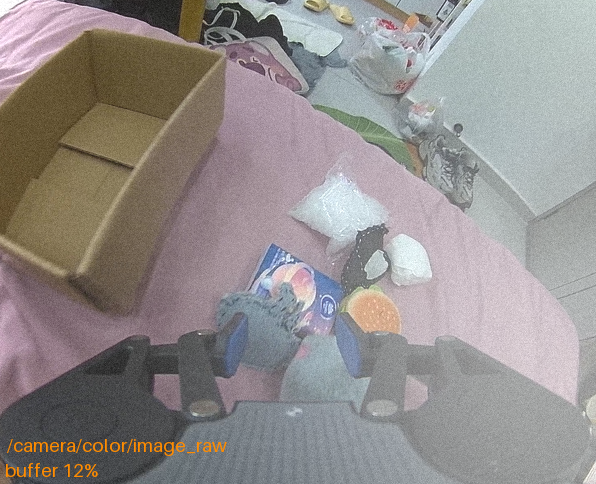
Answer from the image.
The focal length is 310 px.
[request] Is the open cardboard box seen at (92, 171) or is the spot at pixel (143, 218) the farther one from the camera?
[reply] The open cardboard box seen at (92, 171).
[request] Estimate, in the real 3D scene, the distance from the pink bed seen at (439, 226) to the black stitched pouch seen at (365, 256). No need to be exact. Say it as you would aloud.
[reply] Thirteen centimetres.
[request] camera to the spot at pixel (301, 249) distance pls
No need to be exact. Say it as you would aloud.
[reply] Twenty-six centimetres.
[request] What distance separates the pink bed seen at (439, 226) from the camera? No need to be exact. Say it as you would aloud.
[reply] Thirty-two centimetres.
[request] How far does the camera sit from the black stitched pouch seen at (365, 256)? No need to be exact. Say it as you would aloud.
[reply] Twenty-five centimetres.
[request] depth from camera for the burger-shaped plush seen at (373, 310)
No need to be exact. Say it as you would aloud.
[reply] Twenty-two centimetres.
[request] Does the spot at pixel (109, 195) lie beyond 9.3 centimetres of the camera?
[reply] Yes.
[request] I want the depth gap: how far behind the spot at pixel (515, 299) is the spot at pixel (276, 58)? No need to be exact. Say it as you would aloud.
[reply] Fifty-six centimetres.
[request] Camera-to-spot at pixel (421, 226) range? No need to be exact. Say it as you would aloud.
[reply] Thirty-one centimetres.
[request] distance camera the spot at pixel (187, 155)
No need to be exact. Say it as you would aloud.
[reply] Twenty centimetres.
